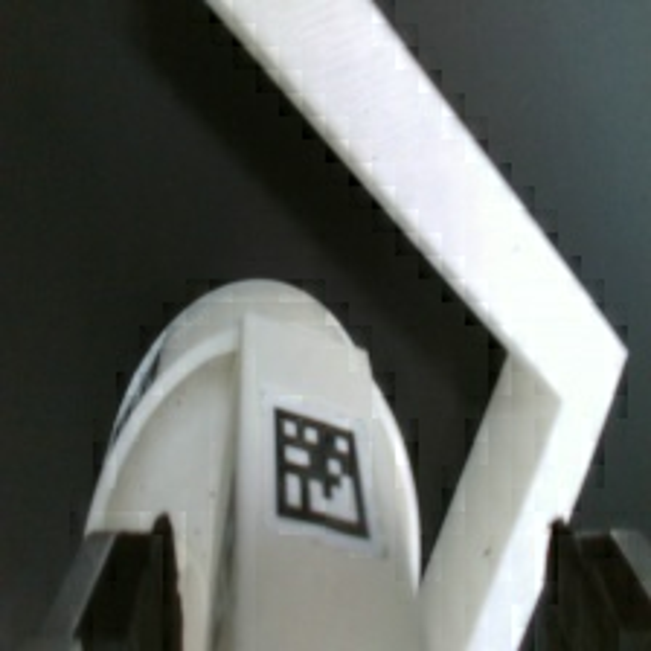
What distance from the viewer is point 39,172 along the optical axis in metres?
0.131

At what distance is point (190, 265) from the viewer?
0.478 ft

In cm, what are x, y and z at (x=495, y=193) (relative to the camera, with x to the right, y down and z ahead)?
(4.8, -2.1, 13.4)

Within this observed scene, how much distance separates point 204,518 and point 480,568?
9.5 centimetres

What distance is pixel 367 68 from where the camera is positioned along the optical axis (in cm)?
11.9

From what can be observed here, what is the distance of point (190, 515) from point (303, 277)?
0.185 ft

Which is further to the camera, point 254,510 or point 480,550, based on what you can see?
point 480,550

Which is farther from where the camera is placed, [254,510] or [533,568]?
[533,568]

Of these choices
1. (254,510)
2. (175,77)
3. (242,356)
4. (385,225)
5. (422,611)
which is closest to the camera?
(254,510)

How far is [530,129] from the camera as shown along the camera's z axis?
0.168m

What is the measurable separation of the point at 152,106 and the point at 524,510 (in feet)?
0.459

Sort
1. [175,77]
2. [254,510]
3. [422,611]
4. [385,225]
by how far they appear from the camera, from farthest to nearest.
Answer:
[422,611] → [385,225] → [175,77] → [254,510]

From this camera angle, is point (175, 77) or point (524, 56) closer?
point (175, 77)

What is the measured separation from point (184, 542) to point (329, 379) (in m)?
0.063

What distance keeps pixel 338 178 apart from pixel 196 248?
0.048 m

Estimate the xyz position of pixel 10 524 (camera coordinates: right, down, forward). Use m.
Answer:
(-0.101, 0.036, 0.145)

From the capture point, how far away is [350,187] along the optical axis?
0.154 meters

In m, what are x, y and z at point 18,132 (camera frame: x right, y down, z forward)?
(-0.087, -0.030, 0.128)

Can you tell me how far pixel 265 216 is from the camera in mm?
149

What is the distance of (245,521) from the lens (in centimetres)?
8.0

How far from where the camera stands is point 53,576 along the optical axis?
15.1cm

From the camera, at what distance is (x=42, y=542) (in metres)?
0.148

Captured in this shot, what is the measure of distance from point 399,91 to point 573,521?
14.7 cm
